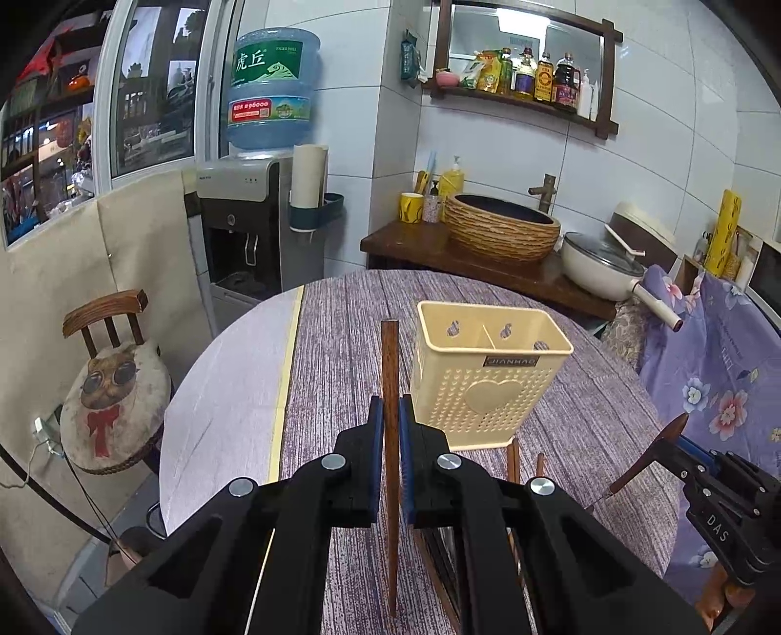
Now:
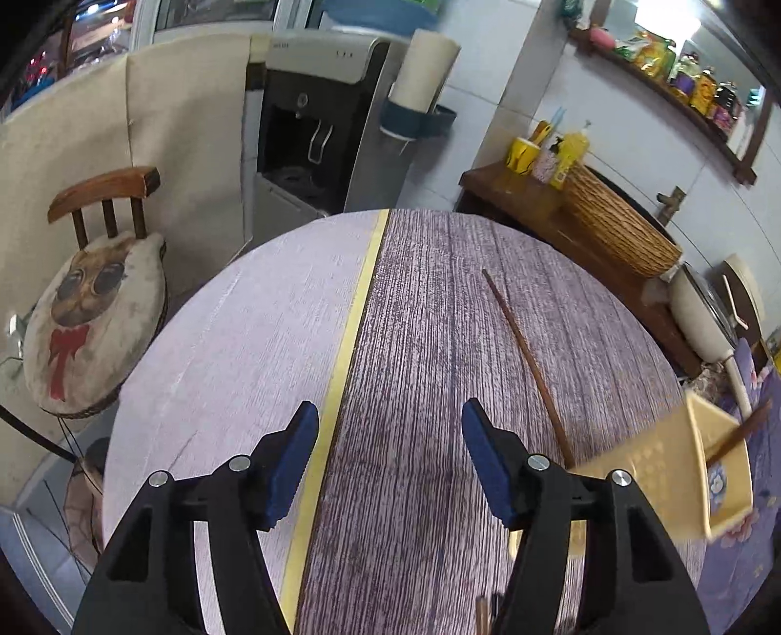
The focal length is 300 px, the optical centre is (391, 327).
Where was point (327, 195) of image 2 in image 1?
[269, 288]
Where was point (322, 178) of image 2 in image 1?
[261, 275]
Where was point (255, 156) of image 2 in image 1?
[206, 269]
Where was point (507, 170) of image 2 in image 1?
[402, 223]
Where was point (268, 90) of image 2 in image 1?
[204, 215]
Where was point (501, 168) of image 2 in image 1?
[396, 224]
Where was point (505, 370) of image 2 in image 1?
hidden
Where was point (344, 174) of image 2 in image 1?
[275, 269]
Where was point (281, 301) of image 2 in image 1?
[249, 349]
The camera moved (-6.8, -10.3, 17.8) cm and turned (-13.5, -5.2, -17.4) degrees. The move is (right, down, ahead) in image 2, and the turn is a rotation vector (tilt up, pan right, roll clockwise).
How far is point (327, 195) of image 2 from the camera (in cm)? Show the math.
Match in image 1: (269, 288)
Lens distortion: too large to triangulate
Estimated depth ≈ 61.9 cm
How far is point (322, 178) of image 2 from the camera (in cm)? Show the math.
Match in image 1: (261, 275)
Lens distortion: too large to triangulate
Estimated depth ≈ 59.6 cm
